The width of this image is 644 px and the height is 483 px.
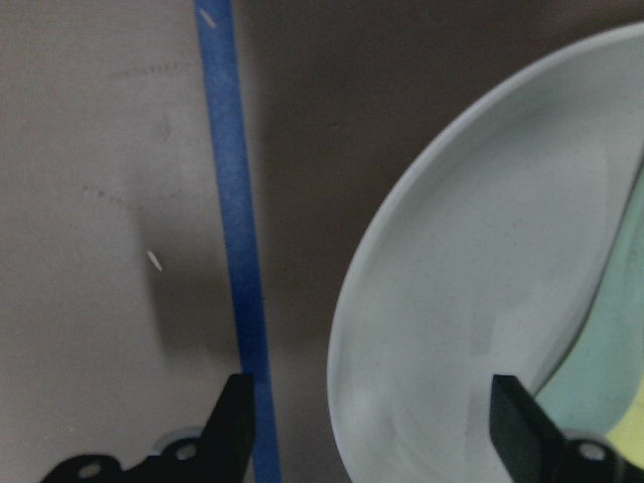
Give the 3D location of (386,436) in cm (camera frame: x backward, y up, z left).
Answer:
(-19.2, -8.0, -2.3)

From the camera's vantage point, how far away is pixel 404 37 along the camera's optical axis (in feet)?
0.47

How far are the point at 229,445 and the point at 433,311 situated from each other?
0.297ft

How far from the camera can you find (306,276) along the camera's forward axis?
167mm

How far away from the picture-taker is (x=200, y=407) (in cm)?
18.0

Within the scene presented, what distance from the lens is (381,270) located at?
0.16 metres

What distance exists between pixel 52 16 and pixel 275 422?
0.16 meters

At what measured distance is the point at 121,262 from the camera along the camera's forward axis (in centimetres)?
15.7

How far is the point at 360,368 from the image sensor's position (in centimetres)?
17.2

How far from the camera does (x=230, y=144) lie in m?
0.15

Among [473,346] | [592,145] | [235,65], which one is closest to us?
[235,65]

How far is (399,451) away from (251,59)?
163mm

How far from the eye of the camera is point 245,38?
5.39 inches

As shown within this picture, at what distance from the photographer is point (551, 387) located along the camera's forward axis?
0.610 feet

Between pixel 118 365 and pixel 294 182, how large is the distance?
0.09 m

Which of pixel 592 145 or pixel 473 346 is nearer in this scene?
pixel 592 145

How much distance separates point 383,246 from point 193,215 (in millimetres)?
63

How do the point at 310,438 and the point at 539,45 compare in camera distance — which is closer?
the point at 539,45

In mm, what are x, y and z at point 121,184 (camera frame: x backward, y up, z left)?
(-148, 18, 66)

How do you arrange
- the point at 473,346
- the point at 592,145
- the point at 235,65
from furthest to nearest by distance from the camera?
the point at 473,346 > the point at 592,145 > the point at 235,65

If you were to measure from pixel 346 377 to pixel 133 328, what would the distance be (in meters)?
0.08

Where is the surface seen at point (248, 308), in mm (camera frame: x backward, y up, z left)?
(-168, -24, 29)

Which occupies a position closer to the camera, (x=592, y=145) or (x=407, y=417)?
(x=592, y=145)
